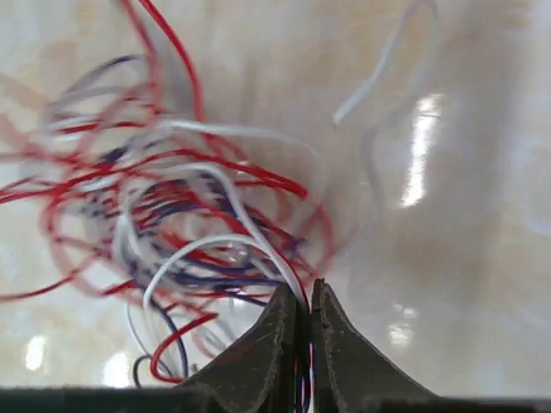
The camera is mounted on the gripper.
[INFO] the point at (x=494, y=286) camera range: 154 millimeters
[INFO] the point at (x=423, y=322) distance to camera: 167 millimeters
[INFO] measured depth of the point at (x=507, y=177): 148 millimeters
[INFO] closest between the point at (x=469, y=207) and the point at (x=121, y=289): the point at (x=469, y=207)
